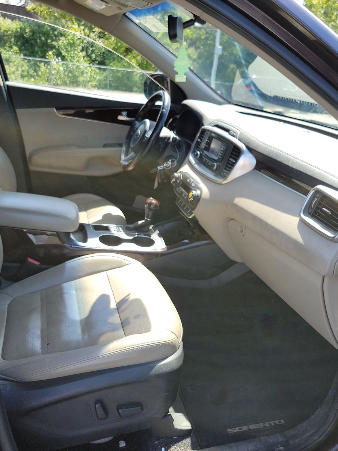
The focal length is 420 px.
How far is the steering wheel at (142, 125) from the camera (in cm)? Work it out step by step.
Edges: (167, 92), (123, 169)
True size ≈ 37.1 cm
Size in pixels = √((167 − 123)² + (169 − 92)²) = 89 px
Distance from the camera = focal length × true size / size in pixels = 420 × 37.1 / 89 = 175.1 cm
